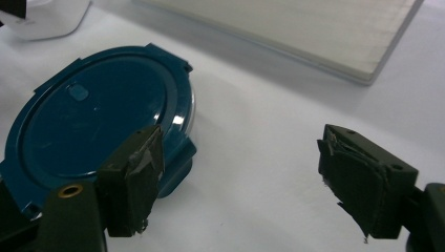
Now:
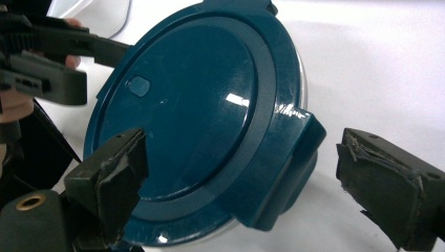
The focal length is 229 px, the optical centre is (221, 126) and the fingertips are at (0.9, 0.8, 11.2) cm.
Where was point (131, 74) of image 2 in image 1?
[74, 81]
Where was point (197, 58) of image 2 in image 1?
[131, 85]
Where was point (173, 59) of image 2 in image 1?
[112, 80]
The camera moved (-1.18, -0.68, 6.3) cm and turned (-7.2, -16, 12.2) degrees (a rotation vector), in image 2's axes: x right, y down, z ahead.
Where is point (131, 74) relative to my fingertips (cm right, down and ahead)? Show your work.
In image 1: (74, 81)
Lens distortion: small, but the parallax is too slight for a reliable depth
Estimated depth ~ 16.3 cm
Right of the camera = (x - centre x) * depth / focal length = (131 - 221) * 16.3 / 229 = -6.4 cm
Down from the camera = (y - centre y) * depth / focal length = (74 - 126) * 16.3 / 229 = -3.7 cm
From the fingertips = (right, down, depth) - fingertips = (-6.4, -3.7, 16.3) - (0.9, 0.8, 11.2) = (-7.3, -4.5, 5.1) cm
If I closed now, would that point be between the fingertips? no
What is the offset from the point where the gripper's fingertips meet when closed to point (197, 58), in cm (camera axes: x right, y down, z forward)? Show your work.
In image 1: (131, 85)
Lens distortion: small, but the parallax is too slight for a reliable depth
Estimated depth ~ 13.3 cm
Right of the camera = (x - centre x) * depth / focal length = (197 - 221) * 13.3 / 229 = -1.4 cm
Down from the camera = (y - centre y) * depth / focal length = (58 - 126) * 13.3 / 229 = -3.9 cm
From the fingertips = (right, down, depth) - fingertips = (-1.4, -3.9, 13.3) - (0.9, 0.8, 11.2) = (-2.3, -4.7, 2.1) cm
If I closed now, would that point be between the fingertips? no
